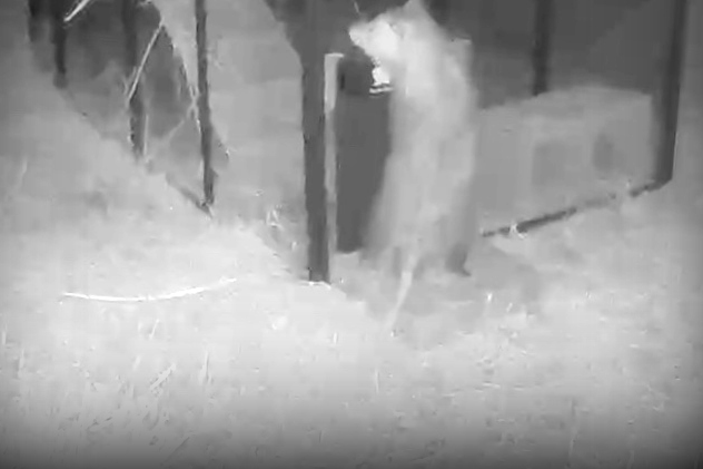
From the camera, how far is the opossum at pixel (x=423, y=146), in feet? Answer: 8.8
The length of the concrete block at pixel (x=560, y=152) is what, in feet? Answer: 1.2
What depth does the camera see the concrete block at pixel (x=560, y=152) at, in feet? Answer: 9.4
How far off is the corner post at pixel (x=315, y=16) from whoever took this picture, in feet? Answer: 8.7
